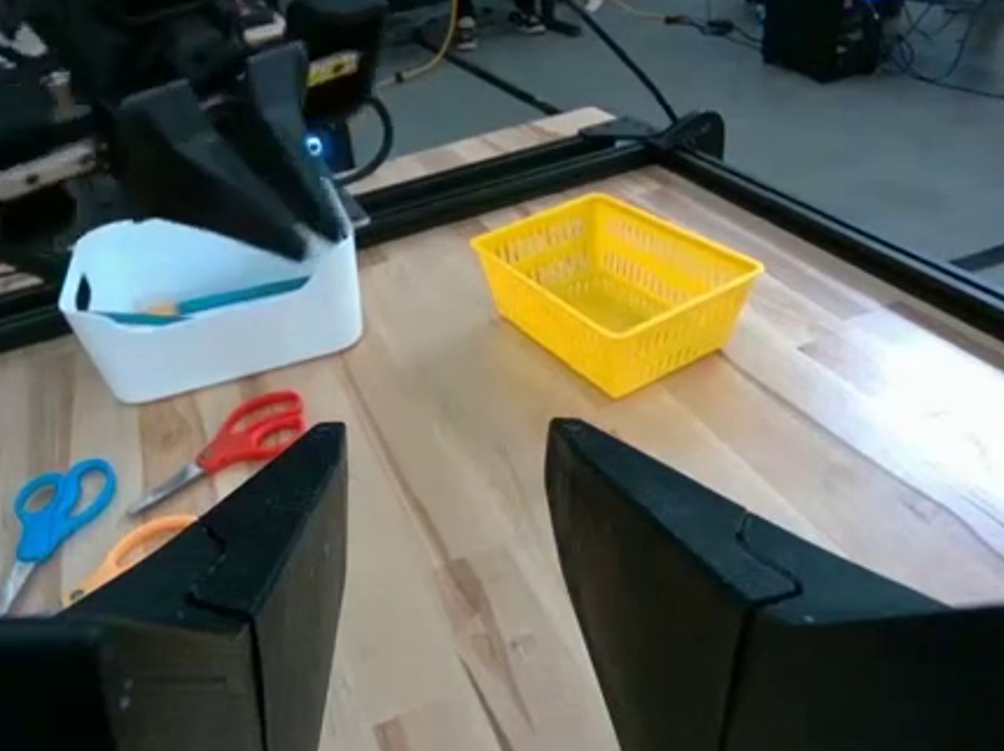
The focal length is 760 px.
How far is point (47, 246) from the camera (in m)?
0.286
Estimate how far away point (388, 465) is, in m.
0.432
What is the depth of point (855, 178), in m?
2.403
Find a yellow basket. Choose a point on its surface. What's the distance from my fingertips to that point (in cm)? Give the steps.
Where the fingertips would meet: pixel (464, 462), depth ≈ 10.9 cm
Yellow basket: pixel (615, 288), depth ≈ 54.0 cm
Forward = object depth − fingertip depth = 54.0 − 10.9 = 43.1 cm
Right of the fingertips ≈ 14.9 cm
Down from the fingertips ≈ -5.0 cm
Straight-line distance = √(forward² + right² + down²) = √(43.1² + 14.9² + (-5.0)²) = 45.9 cm
